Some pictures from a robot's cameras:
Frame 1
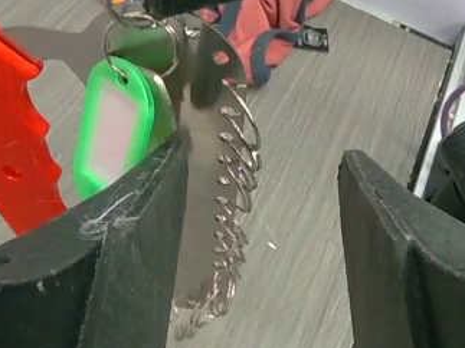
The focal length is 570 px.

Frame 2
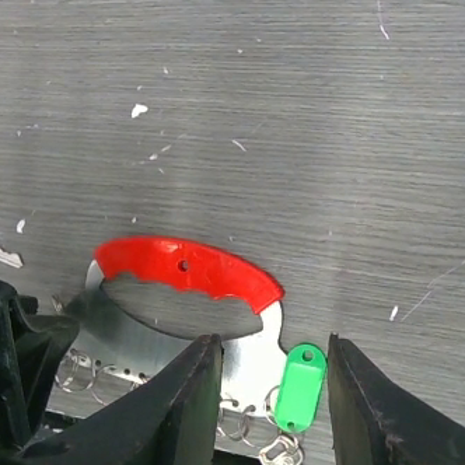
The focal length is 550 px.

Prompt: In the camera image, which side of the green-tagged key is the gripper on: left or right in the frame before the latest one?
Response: right

